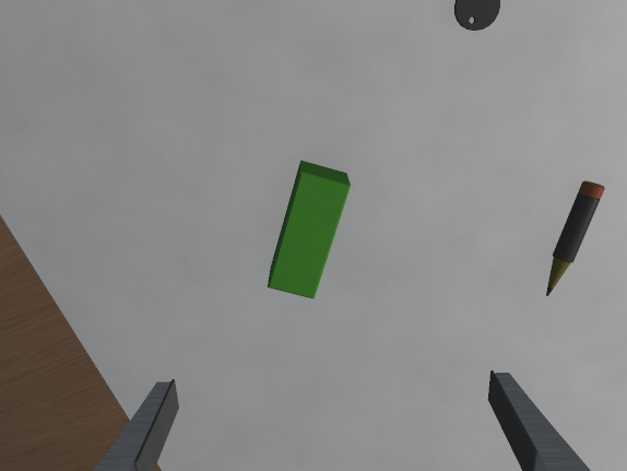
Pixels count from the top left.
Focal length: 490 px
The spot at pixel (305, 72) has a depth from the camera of 0.305 m.
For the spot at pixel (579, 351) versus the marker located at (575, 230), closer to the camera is the marker located at (575, 230).
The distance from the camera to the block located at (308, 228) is 0.306 m.
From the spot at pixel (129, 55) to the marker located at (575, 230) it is 0.313 m.
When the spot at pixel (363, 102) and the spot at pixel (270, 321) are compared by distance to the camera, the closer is the spot at pixel (363, 102).
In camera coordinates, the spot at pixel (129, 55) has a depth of 0.299 m.
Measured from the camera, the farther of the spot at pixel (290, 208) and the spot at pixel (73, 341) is the spot at pixel (73, 341).
